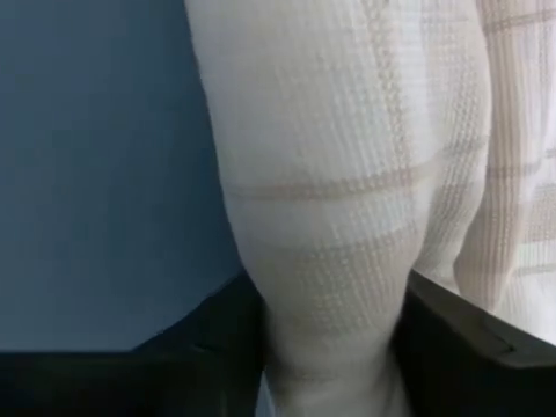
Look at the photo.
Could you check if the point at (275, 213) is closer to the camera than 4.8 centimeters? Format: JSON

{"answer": false}

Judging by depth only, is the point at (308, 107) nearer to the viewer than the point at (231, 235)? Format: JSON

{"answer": true}

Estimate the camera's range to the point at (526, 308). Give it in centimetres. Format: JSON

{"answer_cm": 12.1}

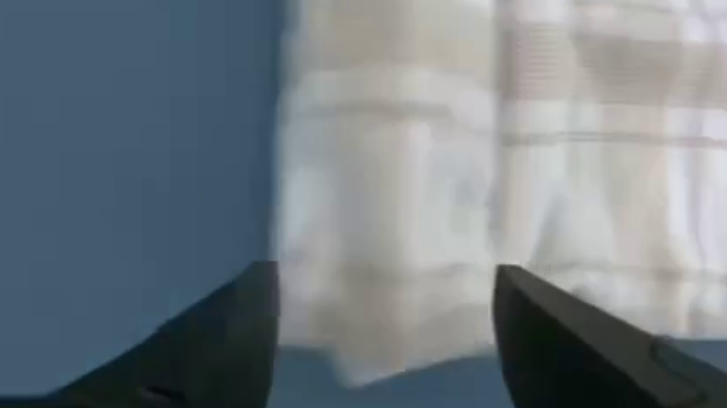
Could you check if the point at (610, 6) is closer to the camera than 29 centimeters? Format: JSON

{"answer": true}

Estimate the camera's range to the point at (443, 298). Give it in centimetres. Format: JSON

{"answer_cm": 16.5}

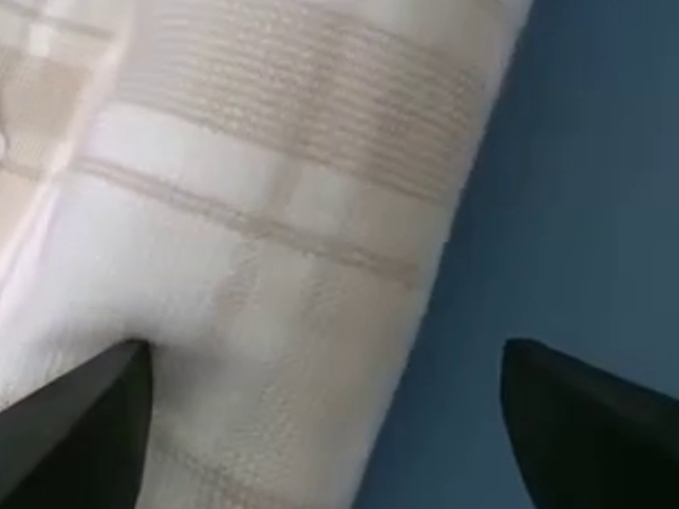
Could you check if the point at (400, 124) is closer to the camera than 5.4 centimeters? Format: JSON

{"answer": false}

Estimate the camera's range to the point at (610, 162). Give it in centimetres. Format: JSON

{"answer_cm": 15.2}

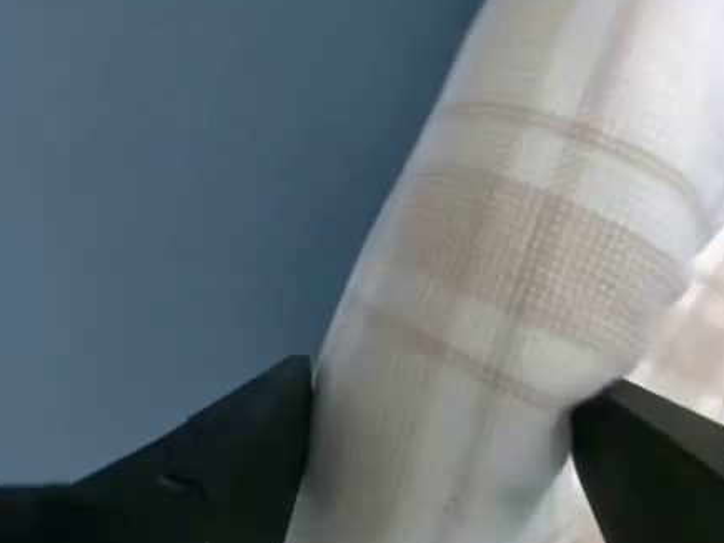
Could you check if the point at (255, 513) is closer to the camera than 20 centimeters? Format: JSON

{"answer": true}

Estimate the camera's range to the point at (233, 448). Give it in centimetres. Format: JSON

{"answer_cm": 6.7}

